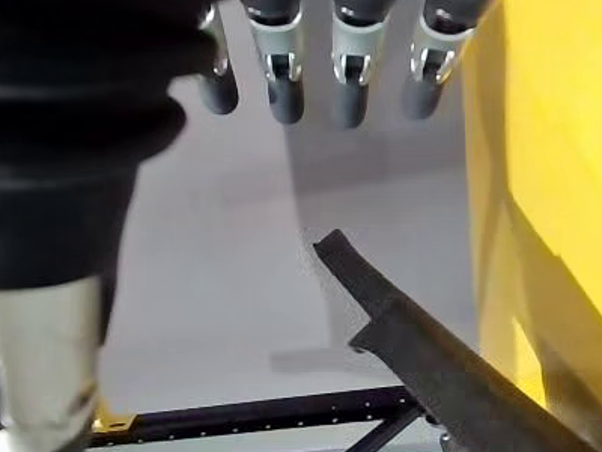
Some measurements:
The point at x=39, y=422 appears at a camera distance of 8cm.
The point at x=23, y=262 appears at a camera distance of 6cm.
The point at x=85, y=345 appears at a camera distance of 8cm.
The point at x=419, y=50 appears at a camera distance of 16cm.
